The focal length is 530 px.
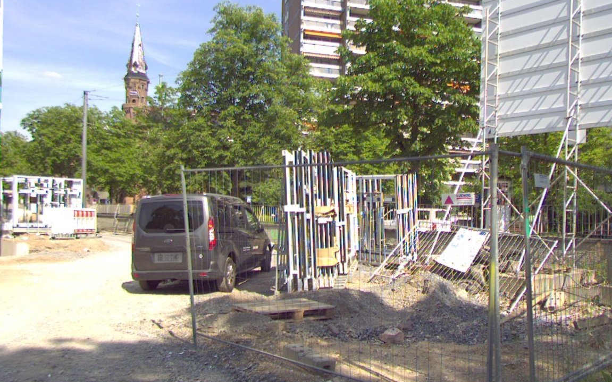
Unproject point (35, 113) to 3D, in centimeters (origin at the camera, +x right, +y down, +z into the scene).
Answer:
(-2696, -740, 5359)

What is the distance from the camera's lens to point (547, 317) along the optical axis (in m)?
8.17

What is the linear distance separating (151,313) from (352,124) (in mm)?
15297

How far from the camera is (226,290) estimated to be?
9876mm

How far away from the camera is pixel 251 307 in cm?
680

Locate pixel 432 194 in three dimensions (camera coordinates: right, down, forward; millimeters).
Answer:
(13499, 358, 56364)

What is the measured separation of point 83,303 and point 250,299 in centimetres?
278

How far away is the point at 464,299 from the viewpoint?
8.33 metres

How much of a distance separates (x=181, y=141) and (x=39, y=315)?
22.6 metres

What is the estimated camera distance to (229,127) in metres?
28.2

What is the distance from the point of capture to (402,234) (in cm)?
1403

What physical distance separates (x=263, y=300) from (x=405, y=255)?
6742 millimetres

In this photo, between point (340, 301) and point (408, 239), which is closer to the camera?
point (340, 301)

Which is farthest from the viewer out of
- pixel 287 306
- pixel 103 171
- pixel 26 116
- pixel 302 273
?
pixel 26 116

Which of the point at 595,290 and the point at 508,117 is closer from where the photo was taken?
the point at 595,290

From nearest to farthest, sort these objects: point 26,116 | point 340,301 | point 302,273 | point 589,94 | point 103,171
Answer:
point 340,301 < point 302,273 < point 589,94 < point 103,171 < point 26,116

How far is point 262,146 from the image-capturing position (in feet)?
89.6

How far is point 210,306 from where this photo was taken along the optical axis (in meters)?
7.60

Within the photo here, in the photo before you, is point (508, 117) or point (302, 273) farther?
point (508, 117)

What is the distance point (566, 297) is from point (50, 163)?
53651mm

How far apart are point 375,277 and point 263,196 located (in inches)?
293

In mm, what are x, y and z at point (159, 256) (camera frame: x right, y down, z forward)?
(-2555, 1112, 9183)

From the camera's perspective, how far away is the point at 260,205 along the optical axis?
510 cm
